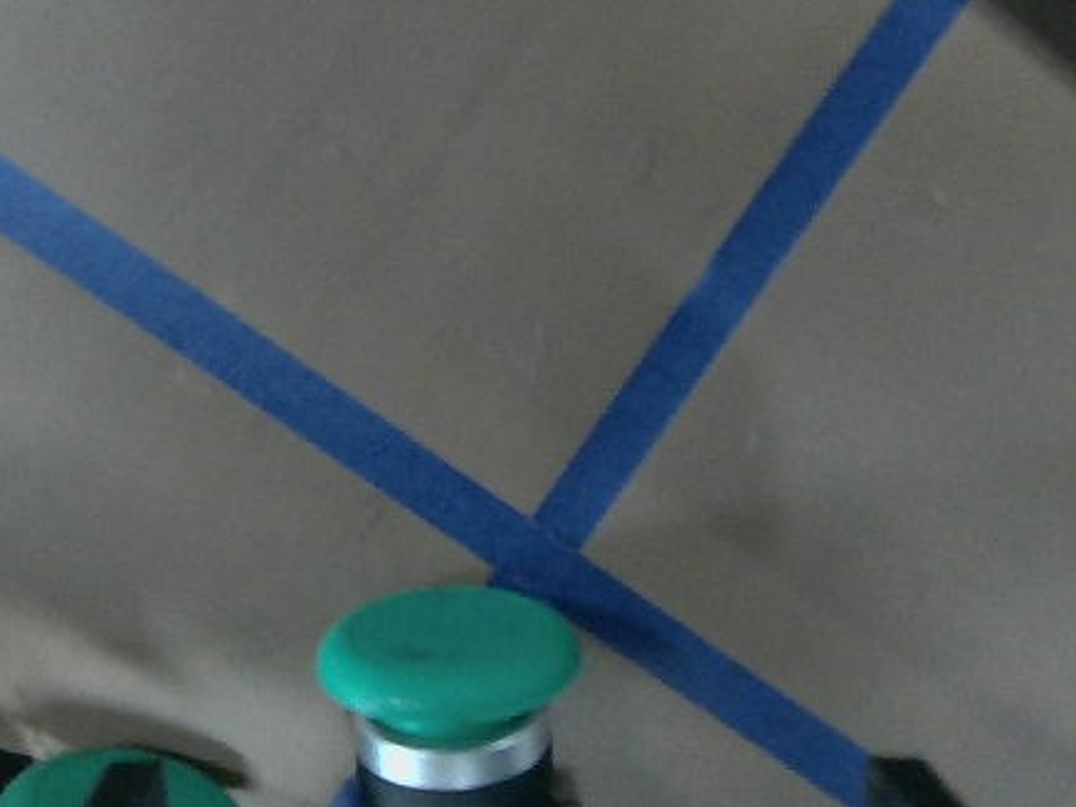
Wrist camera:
Query: How long is the green button at pixel (450,662) physically (m)? Tell me briefly.
Result: The actual length of the green button at pixel (450,662) is close to 0.038 m.
Query: Can you tell how far the green button at pixel (450,662) is from the camera (m)? Tell me briefly.
Result: The distance between the lens and the green button at pixel (450,662) is 0.162 m.
